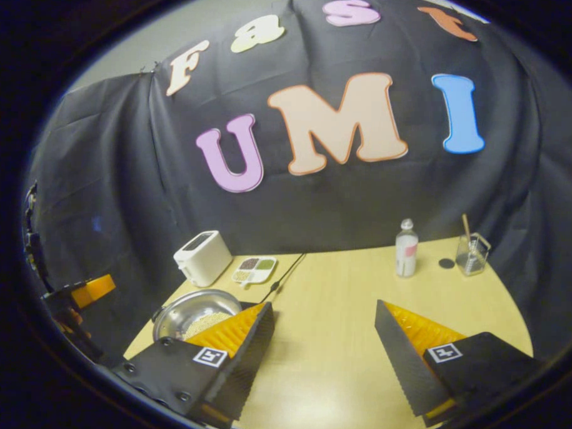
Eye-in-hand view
> Which is the more distant of the stick @ [466, 226] and the pot @ [184, 309]?
the pot
> Which is further off, the small bottle @ [406, 247] or the surface at [188, 92]?
the surface at [188, 92]
> Please estimate how far the surface at [347, 267] lies from the small bottle @ [406, 247]. (Unit: cm) Round it. Write numbers in words.
twenty-four centimetres
> what is distance of the surface at [472, 257] to the camera
(Unit: cm) Round it. Write numbers in words.
thirty-five centimetres
> Estimate the camera's range to the surface at [437, 131]. (Unit: cm) Round it. Write numbers in words.
forty centimetres
